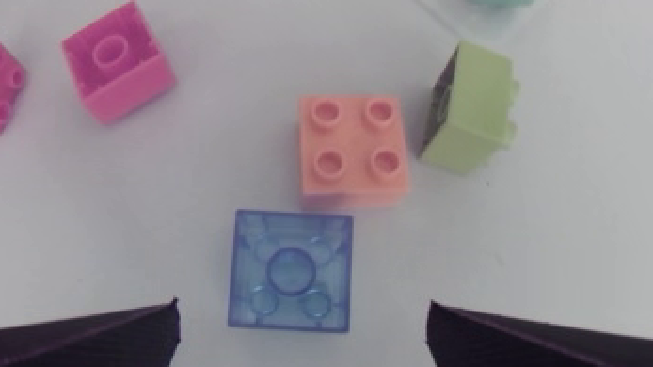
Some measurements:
Question: Which has the larger depth value, the surface at (443, 12) or the surface at (130, 10)?
Answer: The surface at (443, 12)

Question: Report the point-to-point distance between the surface at (510, 358) and the surface at (580, 317).
Answer: Approximately 9.1 cm

Question: Work out how far the surface at (582, 230) is from the camera's viewpoint.
Answer: Approximately 14.3 cm

Question: Is the surface at (510, 358) nearer the camera than the surface at (580, 317), or is it the reverse?
Answer: The surface at (510, 358)

Question: What distance is the surface at (531, 209) from the camera at?
Answer: Approximately 14.3 cm

Question: Estimate, in the real 3D scene, the distance from the surface at (531, 209) to the surface at (443, 12).
Answer: Approximately 8.8 cm

Question: I'd like the distance from the camera to the surface at (111, 298).
Answer: Approximately 12.3 cm

